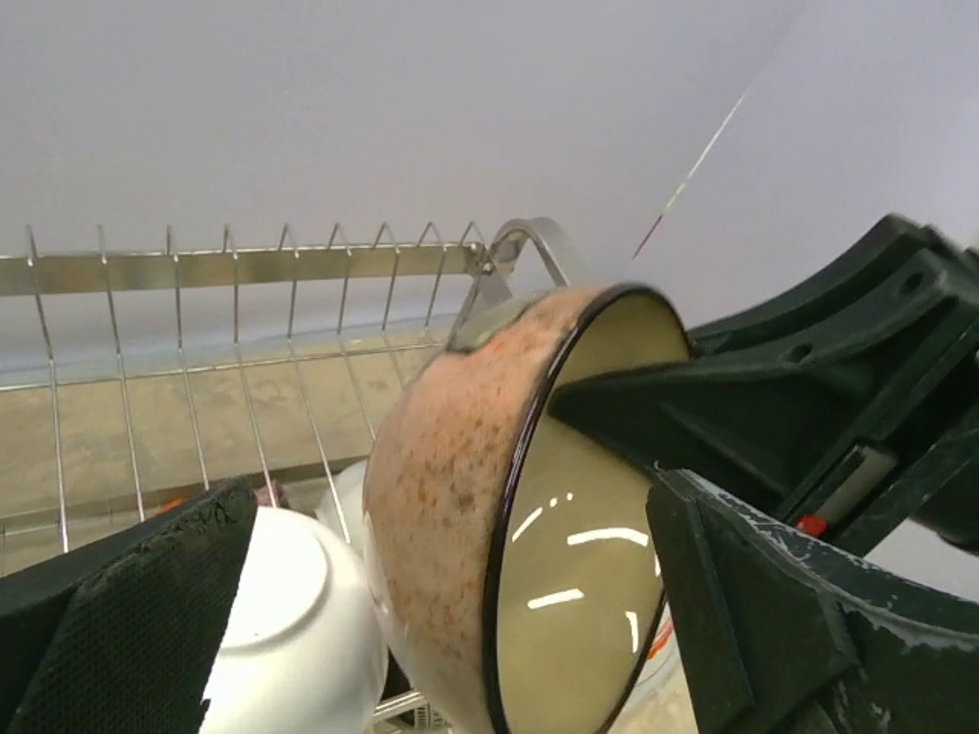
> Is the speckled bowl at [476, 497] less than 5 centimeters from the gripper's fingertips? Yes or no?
yes
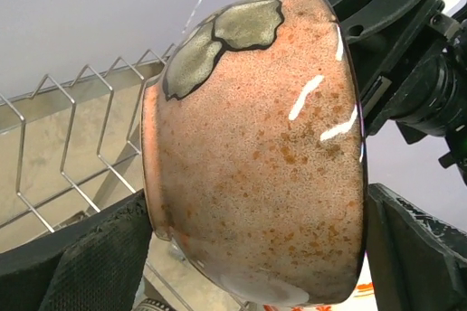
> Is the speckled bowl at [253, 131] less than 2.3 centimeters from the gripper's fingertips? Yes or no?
no
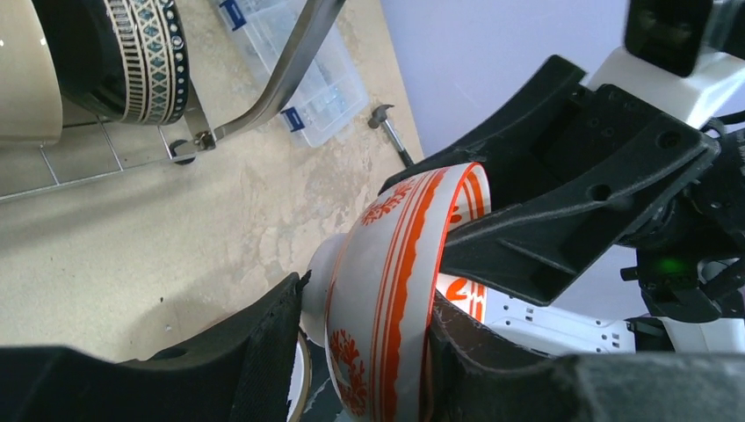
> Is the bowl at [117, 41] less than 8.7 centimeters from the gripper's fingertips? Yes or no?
no
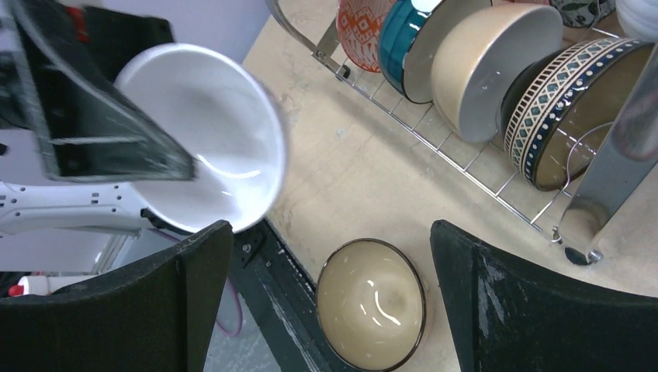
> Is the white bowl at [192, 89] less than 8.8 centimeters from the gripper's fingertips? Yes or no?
no
